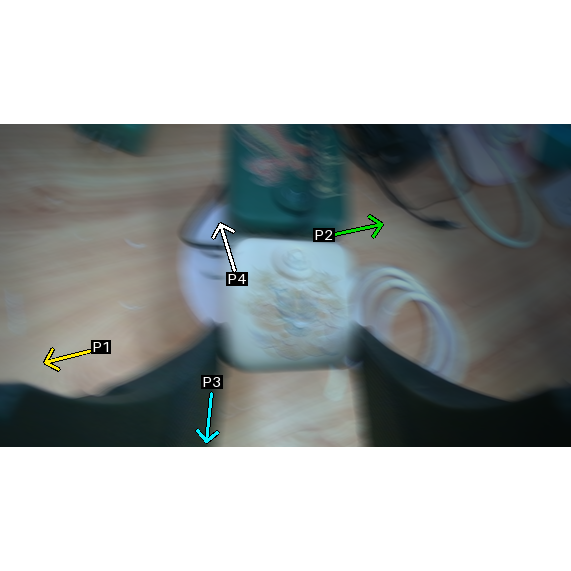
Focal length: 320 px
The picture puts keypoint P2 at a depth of 28.4 cm.
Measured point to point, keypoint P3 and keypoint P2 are 23.7 cm apart.
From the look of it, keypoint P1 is 17.1 cm from the camera.
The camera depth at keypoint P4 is 21.5 cm.
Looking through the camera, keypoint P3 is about 10.2 cm away.
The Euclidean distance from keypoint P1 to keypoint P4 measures 12.5 cm.
